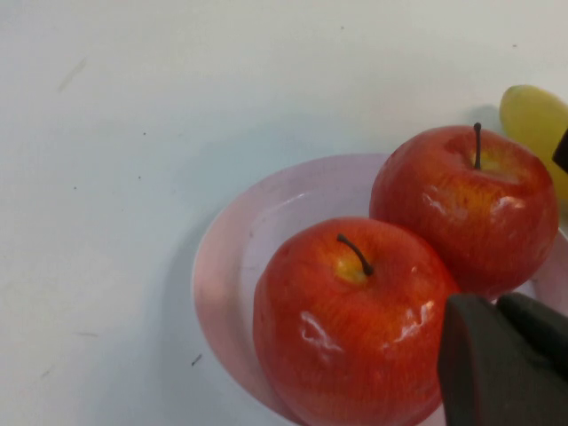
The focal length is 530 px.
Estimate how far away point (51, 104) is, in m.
0.43
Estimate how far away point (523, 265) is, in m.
0.21
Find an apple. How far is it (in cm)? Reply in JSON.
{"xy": [464, 186], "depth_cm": 21.1}
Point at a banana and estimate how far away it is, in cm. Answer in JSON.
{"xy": [533, 114], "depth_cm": 32.7}
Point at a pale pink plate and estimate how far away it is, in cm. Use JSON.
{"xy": [314, 191], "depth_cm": 32.1}
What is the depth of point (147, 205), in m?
0.33
